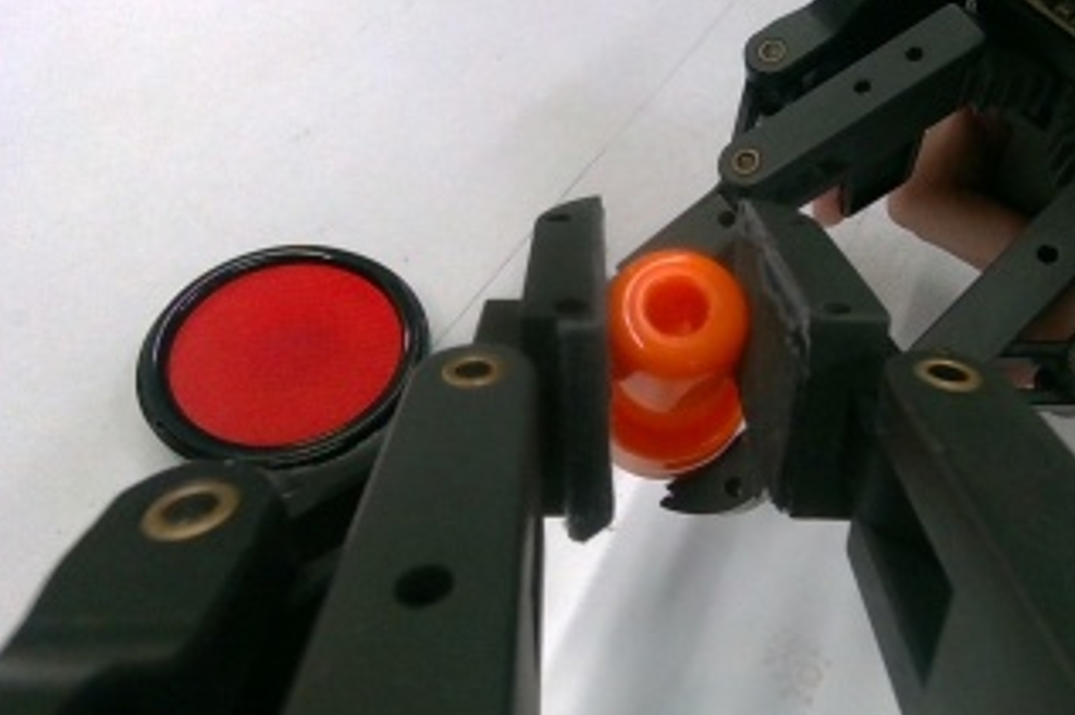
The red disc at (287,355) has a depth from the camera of 7 in.
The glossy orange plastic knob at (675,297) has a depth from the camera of 4 in.
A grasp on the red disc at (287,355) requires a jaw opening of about 2 in.
